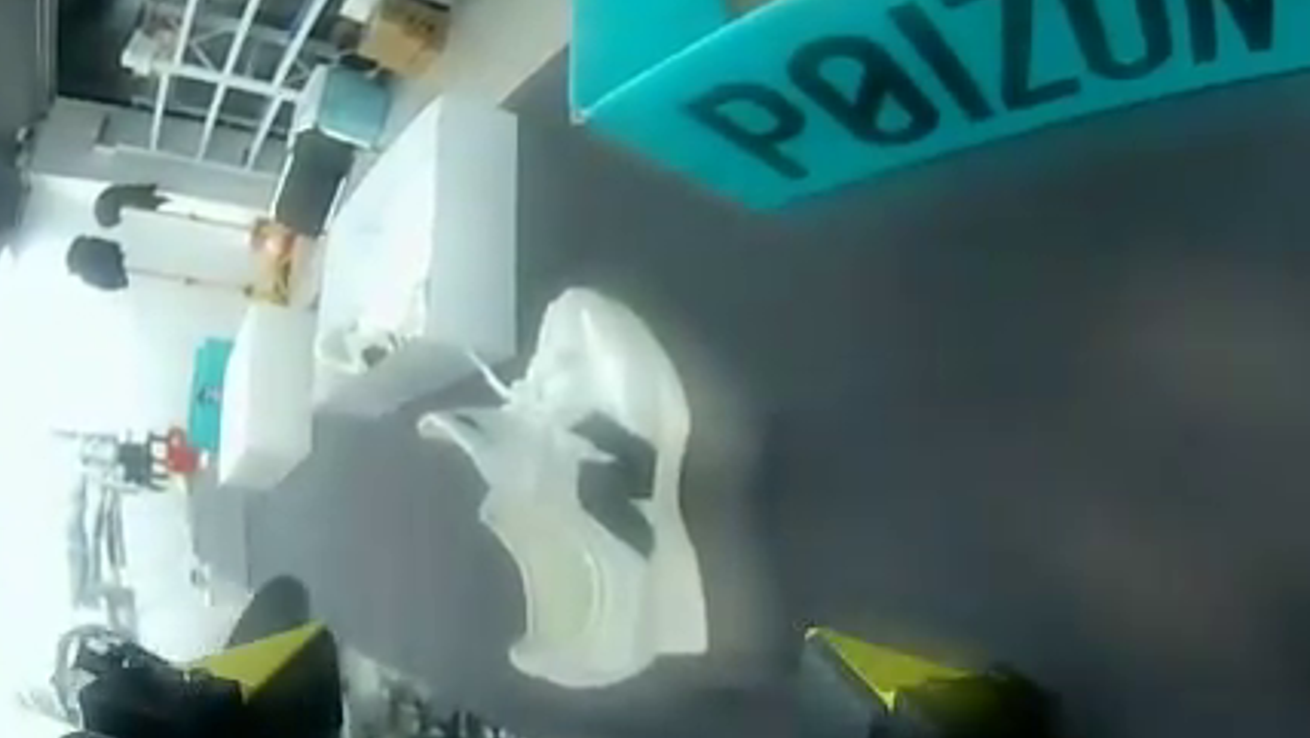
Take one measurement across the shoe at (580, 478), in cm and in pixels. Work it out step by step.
Real size ≈ 22.4 cm
Edges: (532, 358), (652, 660)
Apparent size = √((652 - 532)² + (660 - 358)²) = 325 px
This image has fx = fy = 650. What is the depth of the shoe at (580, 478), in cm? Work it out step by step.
Distance = focal length · real size / apparent size = 650 · 22.4 / 325 = 44.8 cm
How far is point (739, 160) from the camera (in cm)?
34.2
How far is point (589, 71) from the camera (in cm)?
32.4
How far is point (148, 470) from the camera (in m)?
1.60
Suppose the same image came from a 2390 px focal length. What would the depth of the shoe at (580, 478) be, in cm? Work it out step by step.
Distance = focal length · real size / apparent size = 2390 · 22.4 / 325 = 164.7 cm
